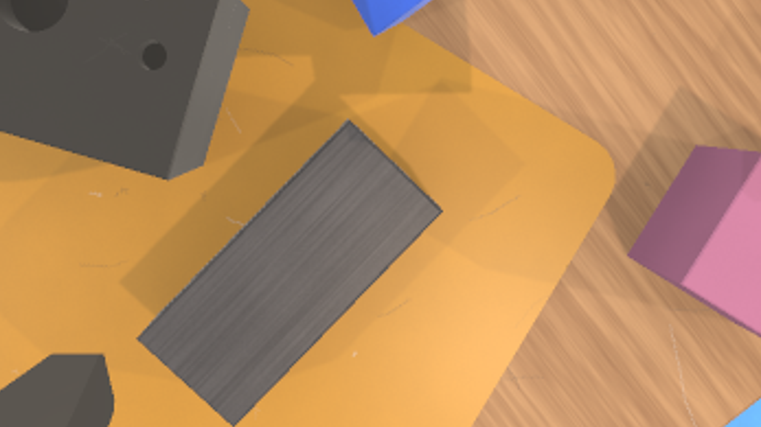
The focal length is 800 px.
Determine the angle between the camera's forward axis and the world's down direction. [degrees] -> 8
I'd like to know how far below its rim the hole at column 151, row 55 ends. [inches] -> 0.2
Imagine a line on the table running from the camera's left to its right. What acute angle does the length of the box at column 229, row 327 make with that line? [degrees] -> 46
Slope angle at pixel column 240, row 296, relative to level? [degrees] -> 0
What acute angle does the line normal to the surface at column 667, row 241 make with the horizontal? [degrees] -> 0
